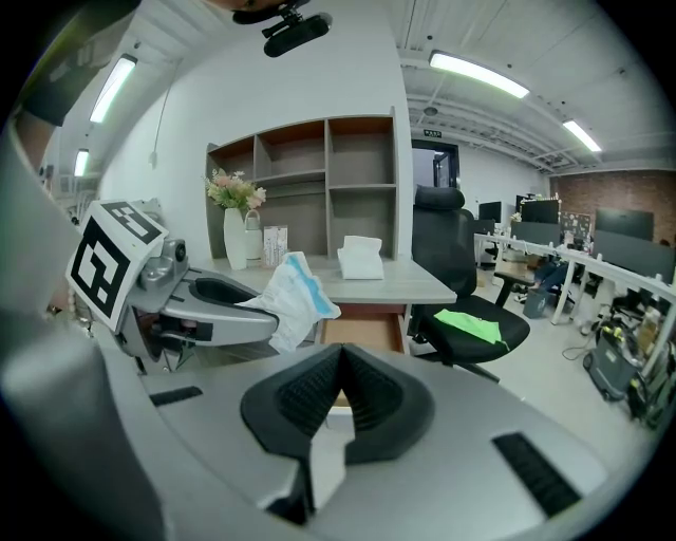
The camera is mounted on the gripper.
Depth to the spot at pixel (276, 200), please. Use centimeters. Around 69.5 centimeters
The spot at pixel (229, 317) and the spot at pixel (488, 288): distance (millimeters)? Around 3010 millimeters
